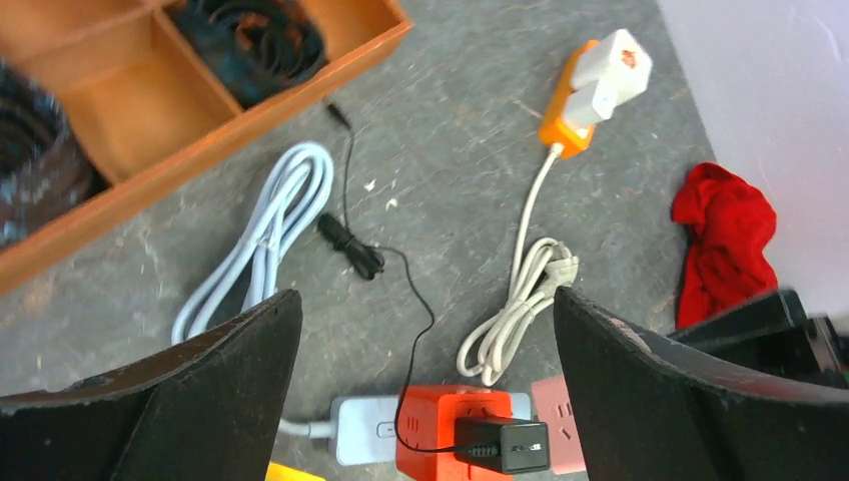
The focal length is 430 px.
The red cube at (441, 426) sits 10.6 inches from the camera.
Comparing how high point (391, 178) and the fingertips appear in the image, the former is higher.
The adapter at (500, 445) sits 9.2 inches from the camera.
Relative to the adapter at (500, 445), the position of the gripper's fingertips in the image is higher.
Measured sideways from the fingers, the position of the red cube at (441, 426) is 0.3 inches right.
